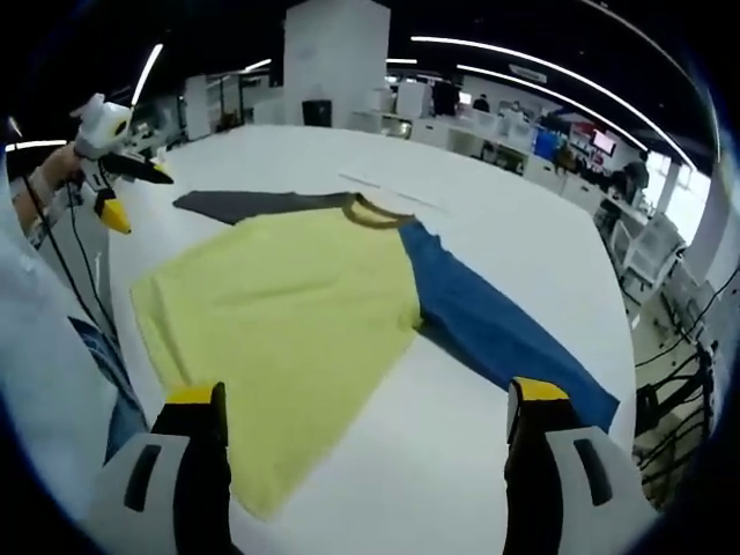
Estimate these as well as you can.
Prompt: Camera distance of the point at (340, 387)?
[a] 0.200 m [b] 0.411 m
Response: [a] 0.200 m

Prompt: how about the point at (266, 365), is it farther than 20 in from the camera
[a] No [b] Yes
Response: [a] No

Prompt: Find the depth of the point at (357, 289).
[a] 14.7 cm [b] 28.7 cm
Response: [b] 28.7 cm

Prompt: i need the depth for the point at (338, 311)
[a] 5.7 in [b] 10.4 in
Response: [b] 10.4 in

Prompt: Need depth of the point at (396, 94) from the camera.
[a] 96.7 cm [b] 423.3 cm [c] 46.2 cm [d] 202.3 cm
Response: [d] 202.3 cm

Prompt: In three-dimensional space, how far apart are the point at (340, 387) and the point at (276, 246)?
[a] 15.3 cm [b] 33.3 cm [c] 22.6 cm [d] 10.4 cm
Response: [c] 22.6 cm

